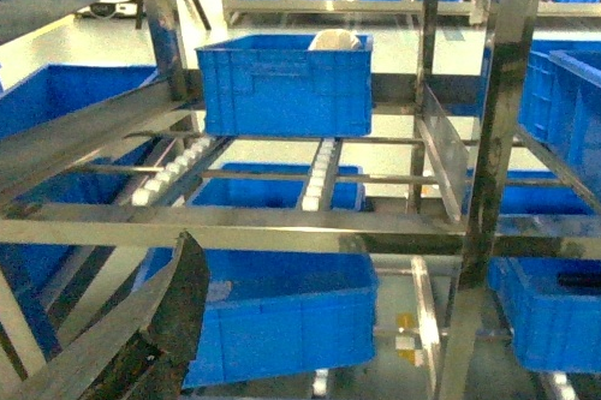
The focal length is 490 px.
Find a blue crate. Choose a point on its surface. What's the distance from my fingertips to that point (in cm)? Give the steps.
Where the fingertips would meet: pixel (411, 262), depth ~ 10.0 cm
Blue crate: pixel (269, 87), depth ~ 85.0 cm
Forward = object depth - fingertip depth = 85.0 - 10.0 = 75.0 cm
Right of the fingertips ~ -18.3 cm
Down from the fingertips ~ -13.9 cm
Distance = sqrt(forward**2 + right**2 + down**2) = sqrt(75.0**2 + (-18.3)**2 + (-13.9)**2) = 78.4 cm
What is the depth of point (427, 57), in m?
1.193
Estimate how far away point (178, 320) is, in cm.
8.6
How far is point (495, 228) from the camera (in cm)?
59.0
